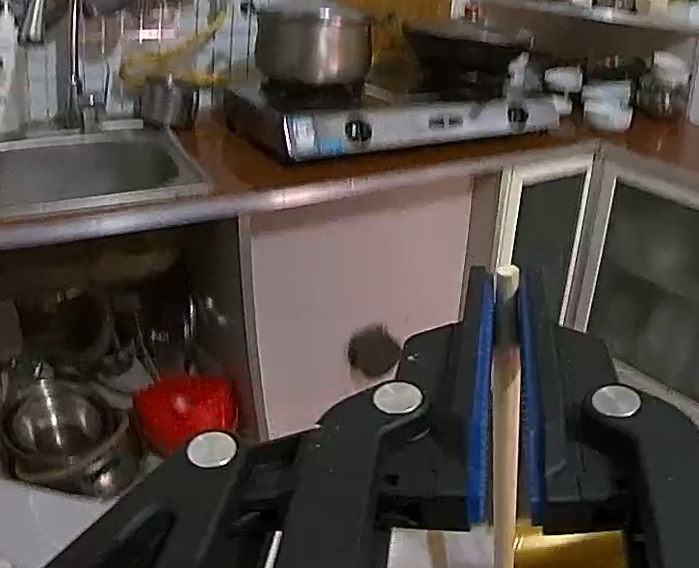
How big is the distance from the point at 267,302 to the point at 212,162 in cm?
27.1

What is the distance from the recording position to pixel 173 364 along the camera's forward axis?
138.1 cm

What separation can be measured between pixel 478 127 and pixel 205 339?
76.0 cm

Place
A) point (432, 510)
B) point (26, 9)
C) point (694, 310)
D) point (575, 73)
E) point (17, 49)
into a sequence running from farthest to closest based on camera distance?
point (575, 73) > point (694, 310) > point (17, 49) > point (26, 9) > point (432, 510)

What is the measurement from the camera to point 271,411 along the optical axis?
1.218m

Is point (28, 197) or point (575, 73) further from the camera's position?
point (575, 73)

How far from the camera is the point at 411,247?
125.1 centimetres

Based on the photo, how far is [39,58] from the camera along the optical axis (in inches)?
45.26

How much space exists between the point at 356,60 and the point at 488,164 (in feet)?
1.125

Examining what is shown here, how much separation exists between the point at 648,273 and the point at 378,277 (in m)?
0.693

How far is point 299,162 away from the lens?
42.30 inches

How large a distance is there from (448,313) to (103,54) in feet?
3.287

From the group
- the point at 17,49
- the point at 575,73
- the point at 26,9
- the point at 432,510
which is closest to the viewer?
the point at 432,510

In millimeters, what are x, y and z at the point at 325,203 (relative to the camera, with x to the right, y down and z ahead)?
(-43, -143, 1076)

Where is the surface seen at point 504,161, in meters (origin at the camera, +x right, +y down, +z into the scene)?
(0.325, -0.256, 1.199)

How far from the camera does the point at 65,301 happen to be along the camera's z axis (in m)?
1.291

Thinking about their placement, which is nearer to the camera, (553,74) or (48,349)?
(48,349)

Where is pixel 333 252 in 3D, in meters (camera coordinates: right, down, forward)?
(-0.030, -0.058, 1.136)

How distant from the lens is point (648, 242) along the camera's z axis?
133.4 cm

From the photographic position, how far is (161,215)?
86.4 cm

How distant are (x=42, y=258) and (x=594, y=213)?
1.250 m

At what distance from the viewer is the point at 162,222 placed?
86.9 centimetres
